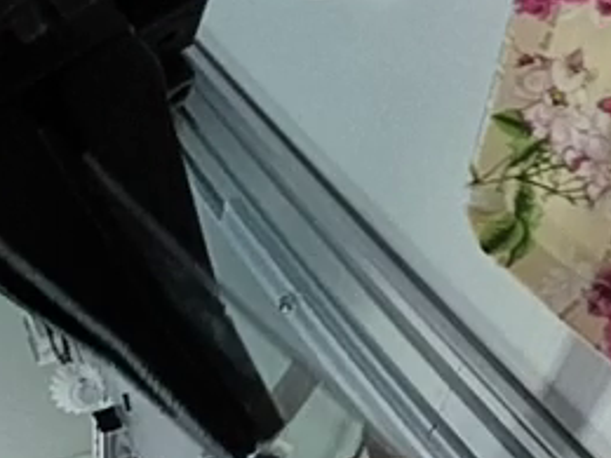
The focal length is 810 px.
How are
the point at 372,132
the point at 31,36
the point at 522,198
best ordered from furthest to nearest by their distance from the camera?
the point at 372,132
the point at 522,198
the point at 31,36

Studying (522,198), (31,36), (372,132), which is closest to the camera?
(31,36)

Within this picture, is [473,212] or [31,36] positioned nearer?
[31,36]

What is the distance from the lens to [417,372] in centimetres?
38.0

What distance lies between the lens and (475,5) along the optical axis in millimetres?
311

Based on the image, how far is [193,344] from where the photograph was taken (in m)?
0.144

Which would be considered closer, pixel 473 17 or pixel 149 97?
pixel 149 97

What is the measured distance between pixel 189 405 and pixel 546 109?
198 mm

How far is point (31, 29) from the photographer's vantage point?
0.130 metres

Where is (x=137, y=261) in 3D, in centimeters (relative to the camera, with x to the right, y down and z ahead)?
(-2.9, 0.6, 14.0)

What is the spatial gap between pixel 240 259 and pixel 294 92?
125 millimetres

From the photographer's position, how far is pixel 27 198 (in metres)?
0.130

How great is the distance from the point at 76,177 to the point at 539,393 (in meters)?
0.252

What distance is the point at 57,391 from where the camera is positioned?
0.910 metres

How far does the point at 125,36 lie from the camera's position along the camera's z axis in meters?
0.141

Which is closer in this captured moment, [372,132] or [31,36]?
[31,36]

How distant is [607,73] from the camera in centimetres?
26.0

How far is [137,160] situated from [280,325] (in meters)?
0.352

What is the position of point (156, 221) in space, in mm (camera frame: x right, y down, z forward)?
(-26, -1, 142)

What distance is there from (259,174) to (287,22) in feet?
0.304

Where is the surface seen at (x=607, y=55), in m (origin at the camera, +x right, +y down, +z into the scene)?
(0.103, -0.058, 0.258)

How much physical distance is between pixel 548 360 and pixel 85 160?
240 millimetres

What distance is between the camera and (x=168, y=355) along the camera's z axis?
14.1cm
